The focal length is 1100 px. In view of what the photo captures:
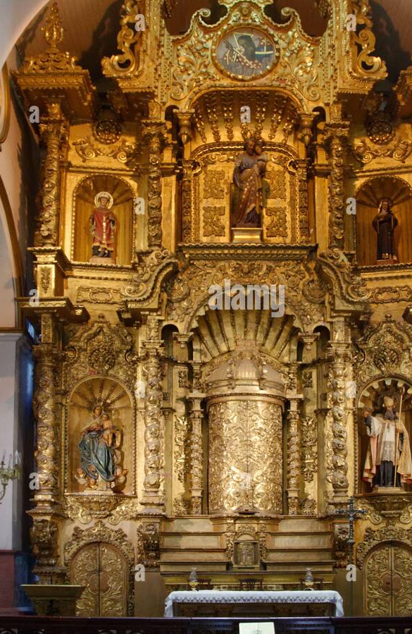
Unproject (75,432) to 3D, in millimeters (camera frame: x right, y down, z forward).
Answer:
(-2112, 1864, 17848)

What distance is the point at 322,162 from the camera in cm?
1846

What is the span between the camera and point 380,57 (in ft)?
64.8

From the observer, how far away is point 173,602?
13.7 m

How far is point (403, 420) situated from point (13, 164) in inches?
295

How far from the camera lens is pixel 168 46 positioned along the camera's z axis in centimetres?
1833

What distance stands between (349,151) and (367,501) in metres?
5.87

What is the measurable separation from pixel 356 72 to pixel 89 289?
18.4 feet

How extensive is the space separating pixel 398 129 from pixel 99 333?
615 cm

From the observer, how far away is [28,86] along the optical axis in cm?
1782

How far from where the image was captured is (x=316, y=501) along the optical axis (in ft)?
57.4

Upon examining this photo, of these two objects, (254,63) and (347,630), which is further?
(254,63)

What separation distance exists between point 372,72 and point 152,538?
8.25 meters

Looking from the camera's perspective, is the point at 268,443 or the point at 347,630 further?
the point at 268,443

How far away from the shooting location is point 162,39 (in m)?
18.3

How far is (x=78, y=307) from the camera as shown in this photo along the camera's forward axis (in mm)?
17653

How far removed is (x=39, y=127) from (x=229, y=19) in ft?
11.9

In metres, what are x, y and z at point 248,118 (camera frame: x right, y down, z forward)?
(0.72, -3.36, 18.69)

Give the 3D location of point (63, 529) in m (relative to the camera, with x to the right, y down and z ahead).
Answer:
(-2.22, 3.33, 17.29)

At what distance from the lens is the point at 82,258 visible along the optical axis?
739 inches
